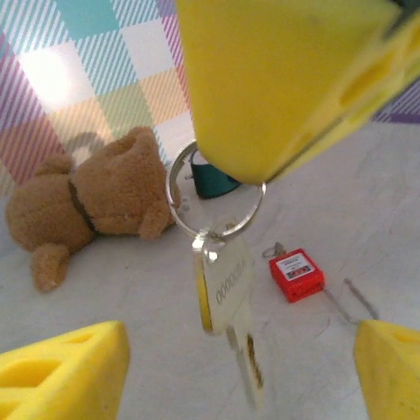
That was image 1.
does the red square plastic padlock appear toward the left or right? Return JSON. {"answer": "right"}
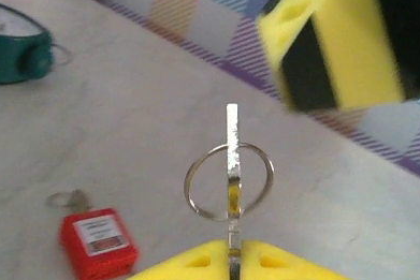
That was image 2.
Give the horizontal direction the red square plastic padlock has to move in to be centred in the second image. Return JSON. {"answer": "right"}
